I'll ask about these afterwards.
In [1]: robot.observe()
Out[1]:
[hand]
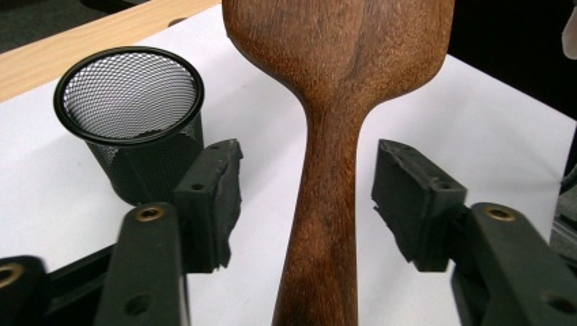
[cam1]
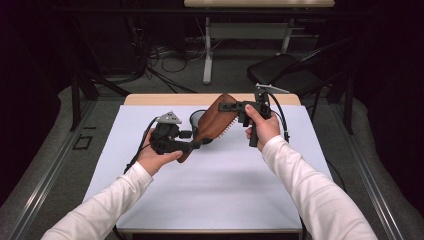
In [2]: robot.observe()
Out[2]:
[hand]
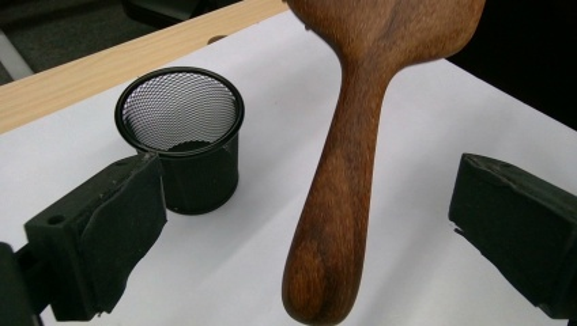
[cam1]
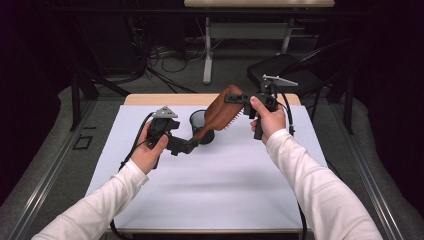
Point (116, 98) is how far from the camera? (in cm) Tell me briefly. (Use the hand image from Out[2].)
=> Around 33.6 cm.
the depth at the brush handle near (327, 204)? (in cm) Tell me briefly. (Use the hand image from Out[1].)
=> Close to 9.1 cm.
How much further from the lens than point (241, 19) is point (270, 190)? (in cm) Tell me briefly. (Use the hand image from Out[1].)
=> That's about 18.8 cm.
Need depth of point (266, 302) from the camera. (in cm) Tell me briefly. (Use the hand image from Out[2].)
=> About 23.9 cm.
